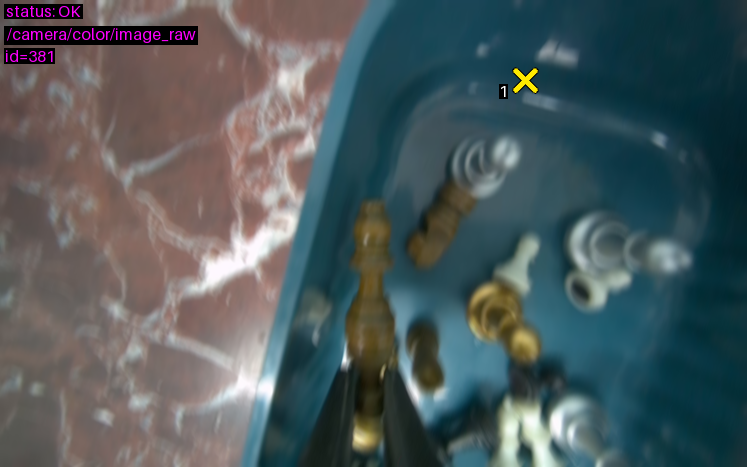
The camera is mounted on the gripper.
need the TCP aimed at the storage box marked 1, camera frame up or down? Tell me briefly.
Up, toward the storage box marked 1.
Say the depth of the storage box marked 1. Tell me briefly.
That's 113 millimeters.
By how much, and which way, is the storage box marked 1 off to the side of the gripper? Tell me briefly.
From here, 68 millimeters to the right.
